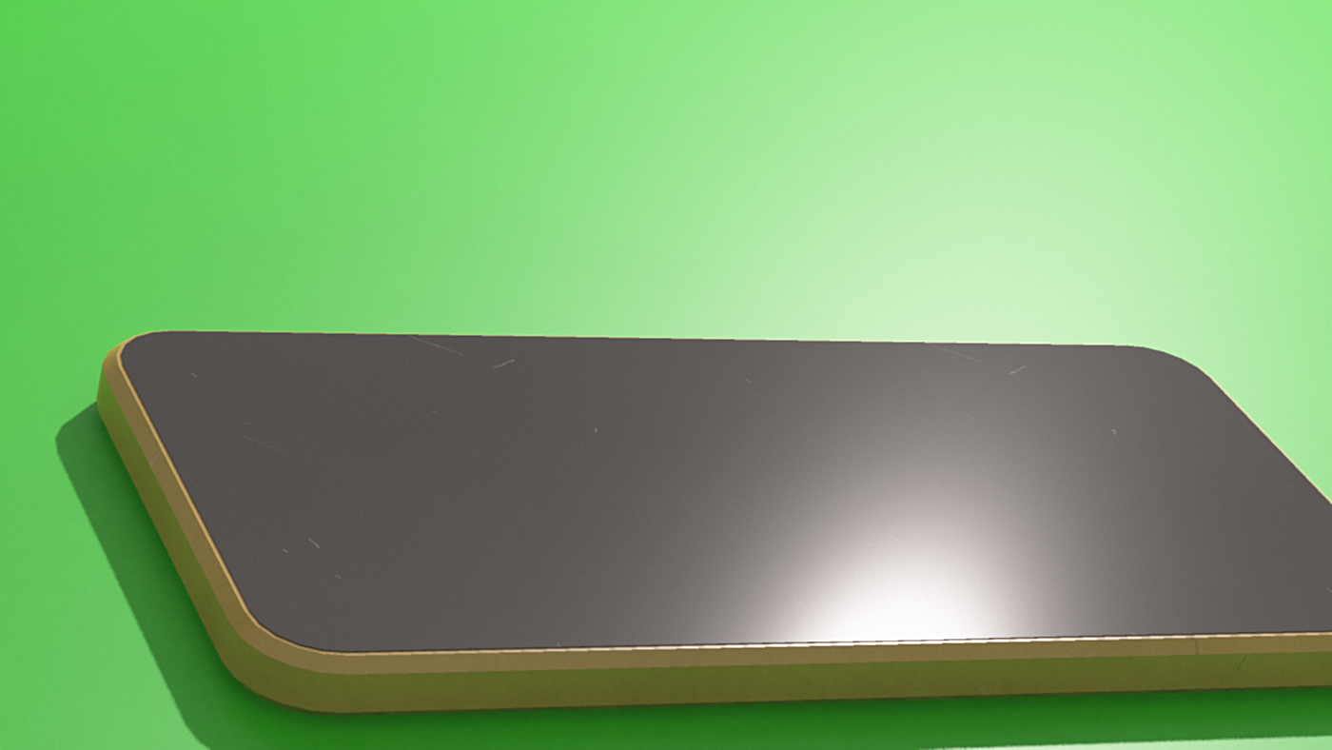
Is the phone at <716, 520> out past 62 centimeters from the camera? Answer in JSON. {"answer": false}
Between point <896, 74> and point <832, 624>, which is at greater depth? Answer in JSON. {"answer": "point <896, 74>"}
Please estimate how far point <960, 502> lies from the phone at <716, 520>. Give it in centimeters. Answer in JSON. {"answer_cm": 4}
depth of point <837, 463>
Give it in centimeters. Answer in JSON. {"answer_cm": 49}
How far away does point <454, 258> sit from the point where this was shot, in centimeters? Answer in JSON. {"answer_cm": 54}
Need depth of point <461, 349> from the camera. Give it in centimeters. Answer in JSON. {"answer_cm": 50}
